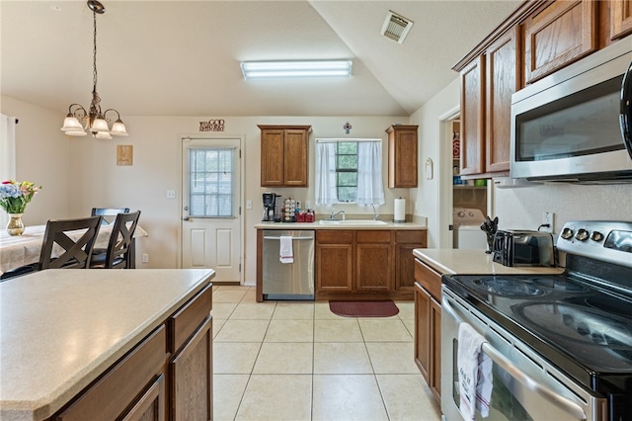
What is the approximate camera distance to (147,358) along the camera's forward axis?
854 mm

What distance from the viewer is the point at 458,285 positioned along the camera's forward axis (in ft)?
4.20

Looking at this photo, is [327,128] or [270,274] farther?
[327,128]

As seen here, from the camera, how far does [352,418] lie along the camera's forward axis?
1656 mm

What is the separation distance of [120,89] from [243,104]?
151 cm

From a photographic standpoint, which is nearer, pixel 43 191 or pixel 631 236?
pixel 631 236

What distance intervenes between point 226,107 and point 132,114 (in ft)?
4.49

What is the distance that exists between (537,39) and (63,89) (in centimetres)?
478

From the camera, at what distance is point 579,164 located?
1031 mm

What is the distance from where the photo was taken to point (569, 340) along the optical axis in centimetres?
78

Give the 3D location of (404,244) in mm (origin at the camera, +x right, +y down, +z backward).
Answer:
(1051, 405, -3473)

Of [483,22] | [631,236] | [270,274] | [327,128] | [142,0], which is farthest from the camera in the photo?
[327,128]

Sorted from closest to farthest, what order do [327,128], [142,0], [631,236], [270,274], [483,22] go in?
[631,236], [483,22], [142,0], [270,274], [327,128]

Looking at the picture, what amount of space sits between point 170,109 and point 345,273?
10.6 ft

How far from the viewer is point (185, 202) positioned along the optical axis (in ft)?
13.7

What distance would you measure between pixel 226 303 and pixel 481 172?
2978 millimetres

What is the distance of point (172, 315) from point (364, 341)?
1937 mm

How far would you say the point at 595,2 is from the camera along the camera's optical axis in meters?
1.05

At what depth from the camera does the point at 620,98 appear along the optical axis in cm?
85

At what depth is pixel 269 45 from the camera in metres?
3.07

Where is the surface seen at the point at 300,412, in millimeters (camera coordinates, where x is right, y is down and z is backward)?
(-89, 1171, -1693)

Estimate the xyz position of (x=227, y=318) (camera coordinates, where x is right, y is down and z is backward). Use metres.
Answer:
(-0.91, 1.12, -3.02)
